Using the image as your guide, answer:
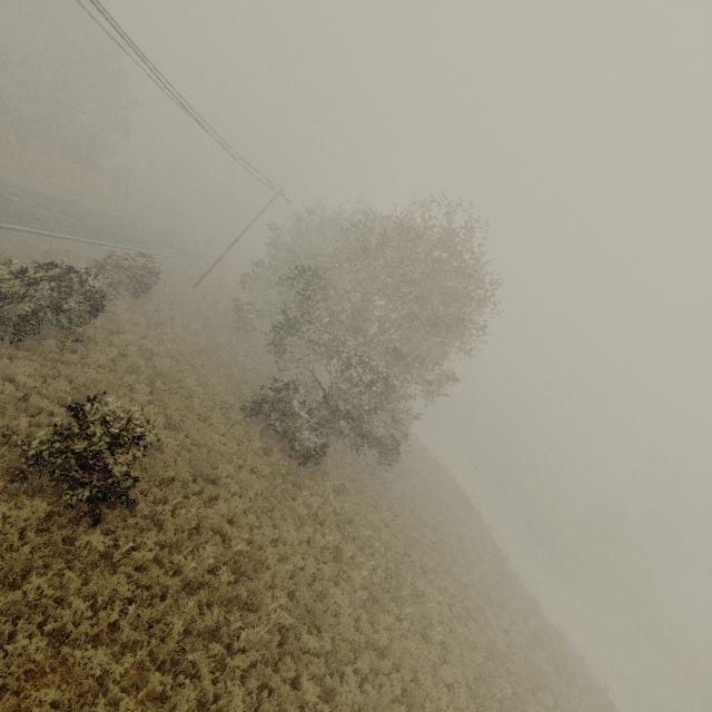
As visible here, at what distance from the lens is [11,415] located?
33.1 ft

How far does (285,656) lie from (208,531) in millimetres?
4136

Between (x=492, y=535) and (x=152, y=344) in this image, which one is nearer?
(x=152, y=344)

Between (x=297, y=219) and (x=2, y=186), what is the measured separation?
19.2 m

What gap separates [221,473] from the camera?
1387cm

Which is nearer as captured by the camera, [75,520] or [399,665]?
[75,520]

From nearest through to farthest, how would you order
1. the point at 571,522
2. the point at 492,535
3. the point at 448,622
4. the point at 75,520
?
the point at 75,520
the point at 448,622
the point at 492,535
the point at 571,522

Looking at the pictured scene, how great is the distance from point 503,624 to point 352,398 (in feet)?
44.8

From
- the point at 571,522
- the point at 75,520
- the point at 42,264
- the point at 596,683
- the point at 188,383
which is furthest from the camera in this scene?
the point at 571,522

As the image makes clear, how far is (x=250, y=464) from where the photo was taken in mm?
15734

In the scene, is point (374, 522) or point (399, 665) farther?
point (374, 522)

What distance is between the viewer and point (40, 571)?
25.5 ft

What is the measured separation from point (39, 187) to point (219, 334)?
19616mm

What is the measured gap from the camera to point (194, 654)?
7.74m

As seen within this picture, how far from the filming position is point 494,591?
19.9 meters

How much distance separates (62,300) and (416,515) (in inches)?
835

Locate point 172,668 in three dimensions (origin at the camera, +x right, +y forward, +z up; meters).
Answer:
(-4.04, 7.86, -6.89)

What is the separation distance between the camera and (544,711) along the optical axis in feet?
46.6
